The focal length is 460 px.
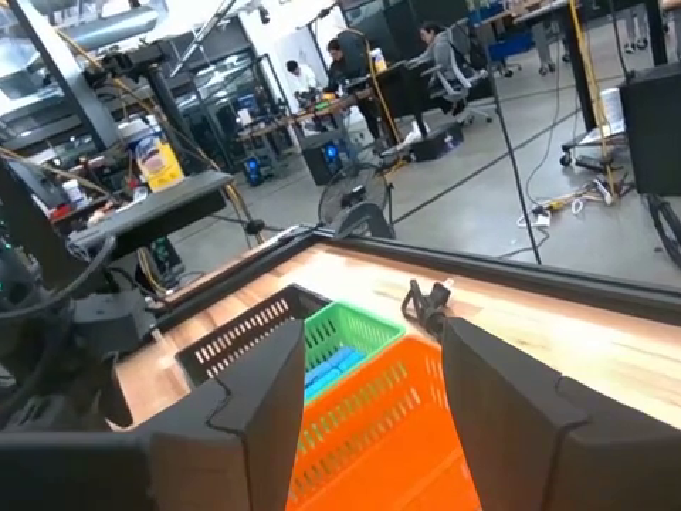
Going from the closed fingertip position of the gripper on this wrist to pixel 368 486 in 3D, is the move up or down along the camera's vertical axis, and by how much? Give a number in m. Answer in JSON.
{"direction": "down", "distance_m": 0.134}

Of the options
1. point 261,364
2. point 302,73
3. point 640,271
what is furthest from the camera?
point 302,73

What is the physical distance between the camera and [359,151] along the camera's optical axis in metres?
5.487

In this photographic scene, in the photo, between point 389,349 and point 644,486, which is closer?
point 644,486

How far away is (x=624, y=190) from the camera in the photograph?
2.447m

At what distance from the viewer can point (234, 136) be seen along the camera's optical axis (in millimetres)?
5263

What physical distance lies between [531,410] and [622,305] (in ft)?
1.167

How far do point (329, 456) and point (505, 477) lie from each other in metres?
0.261

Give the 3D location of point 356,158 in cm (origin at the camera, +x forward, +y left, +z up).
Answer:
(543.6, -18.9, 114.4)

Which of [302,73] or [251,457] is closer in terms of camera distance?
[251,457]

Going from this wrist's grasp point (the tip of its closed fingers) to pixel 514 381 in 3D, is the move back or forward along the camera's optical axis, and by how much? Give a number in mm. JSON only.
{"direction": "back", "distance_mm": 36}

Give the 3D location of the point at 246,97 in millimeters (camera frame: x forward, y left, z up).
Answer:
(5081, 1049, 1754)

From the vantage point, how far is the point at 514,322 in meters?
0.407

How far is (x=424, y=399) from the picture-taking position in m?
0.339

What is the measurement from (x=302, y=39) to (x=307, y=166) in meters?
1.440

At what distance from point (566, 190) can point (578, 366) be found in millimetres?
2742

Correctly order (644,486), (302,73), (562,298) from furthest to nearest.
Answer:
1. (302,73)
2. (562,298)
3. (644,486)

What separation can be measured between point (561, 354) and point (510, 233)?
2.347 meters

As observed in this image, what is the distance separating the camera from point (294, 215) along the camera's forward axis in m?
4.560

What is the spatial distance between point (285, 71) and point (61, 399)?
203.35 inches

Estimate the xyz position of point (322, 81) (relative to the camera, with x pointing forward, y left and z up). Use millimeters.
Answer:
(5051, 198, 1909)

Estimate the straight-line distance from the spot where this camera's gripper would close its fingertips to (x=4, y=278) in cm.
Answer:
28.0

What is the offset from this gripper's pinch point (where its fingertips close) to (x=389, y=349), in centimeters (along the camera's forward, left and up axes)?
(22.8, -2.7, -5.0)

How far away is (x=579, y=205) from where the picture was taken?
251.2 cm

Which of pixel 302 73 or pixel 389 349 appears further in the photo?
pixel 302 73

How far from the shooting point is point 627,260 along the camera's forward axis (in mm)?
1891

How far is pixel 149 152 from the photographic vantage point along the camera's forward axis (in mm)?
1348
